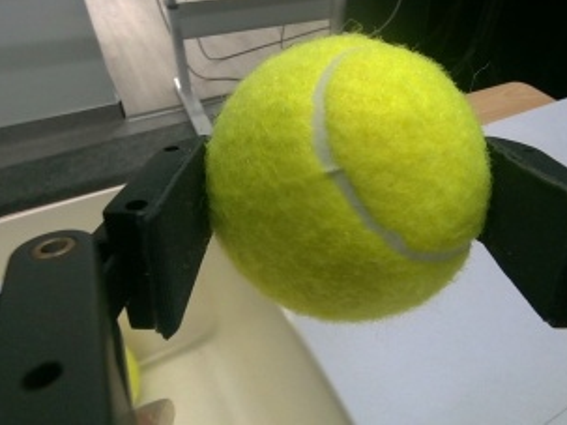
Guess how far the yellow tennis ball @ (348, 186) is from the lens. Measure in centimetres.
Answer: The yellow tennis ball @ (348, 186) sits about 8.1 centimetres away.
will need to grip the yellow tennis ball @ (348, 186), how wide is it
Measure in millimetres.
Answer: The yellow tennis ball @ (348, 186): about 66 millimetres.
